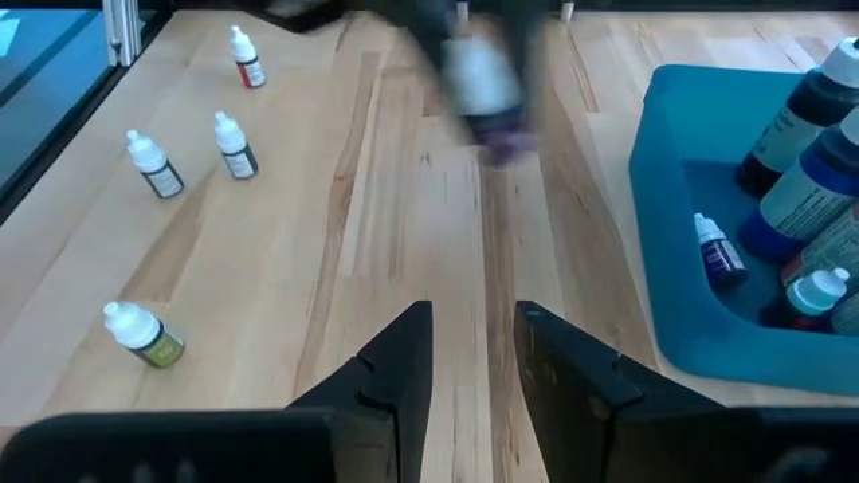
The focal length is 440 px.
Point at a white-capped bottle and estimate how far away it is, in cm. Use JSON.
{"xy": [150, 160], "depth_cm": 27.5}
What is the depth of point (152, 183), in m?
0.286
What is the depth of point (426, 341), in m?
0.084
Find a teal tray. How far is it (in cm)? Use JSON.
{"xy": [712, 106], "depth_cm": 28.6}
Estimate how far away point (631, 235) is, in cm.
27.5
